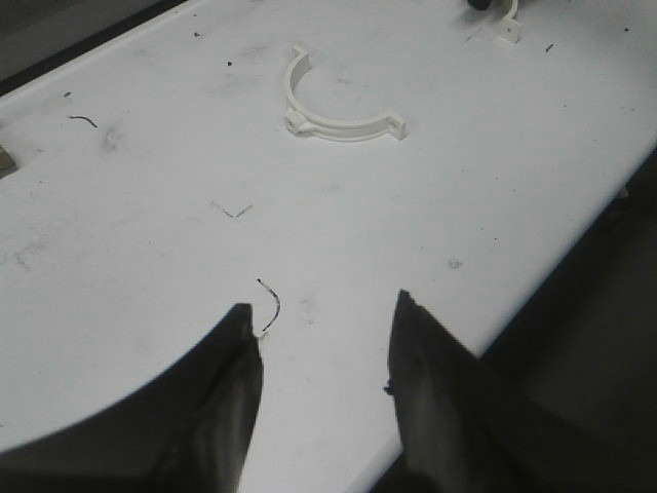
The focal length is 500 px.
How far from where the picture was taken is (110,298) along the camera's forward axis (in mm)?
372

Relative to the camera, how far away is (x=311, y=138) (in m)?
0.462

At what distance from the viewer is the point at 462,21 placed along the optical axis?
558 mm

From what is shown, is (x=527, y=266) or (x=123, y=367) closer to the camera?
(x=123, y=367)

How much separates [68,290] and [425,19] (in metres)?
0.448

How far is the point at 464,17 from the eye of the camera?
0.562 m

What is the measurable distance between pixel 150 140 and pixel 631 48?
49.4 cm

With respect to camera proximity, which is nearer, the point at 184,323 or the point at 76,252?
the point at 184,323

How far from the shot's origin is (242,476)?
0.994 feet

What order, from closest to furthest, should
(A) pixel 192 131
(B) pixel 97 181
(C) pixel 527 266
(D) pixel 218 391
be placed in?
(D) pixel 218 391
(C) pixel 527 266
(B) pixel 97 181
(A) pixel 192 131

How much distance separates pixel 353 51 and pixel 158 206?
261mm

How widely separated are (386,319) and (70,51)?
433 mm

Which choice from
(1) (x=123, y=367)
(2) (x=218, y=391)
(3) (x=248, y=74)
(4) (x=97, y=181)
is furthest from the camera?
(3) (x=248, y=74)

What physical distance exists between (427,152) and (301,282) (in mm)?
170

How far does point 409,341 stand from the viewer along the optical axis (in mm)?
106

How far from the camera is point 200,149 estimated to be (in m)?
0.456

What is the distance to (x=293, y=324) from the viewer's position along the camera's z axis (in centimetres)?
35.8

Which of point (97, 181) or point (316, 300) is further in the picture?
point (97, 181)

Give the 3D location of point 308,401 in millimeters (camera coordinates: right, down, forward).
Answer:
(-14, 115, 328)

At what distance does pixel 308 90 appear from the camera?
498mm

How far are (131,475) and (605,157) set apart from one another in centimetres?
47.5

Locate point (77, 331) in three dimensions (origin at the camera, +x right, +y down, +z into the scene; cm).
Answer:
(-17.8, 7.6, 35.8)

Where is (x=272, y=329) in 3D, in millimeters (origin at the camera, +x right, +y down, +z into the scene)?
(-40, 75, 356)
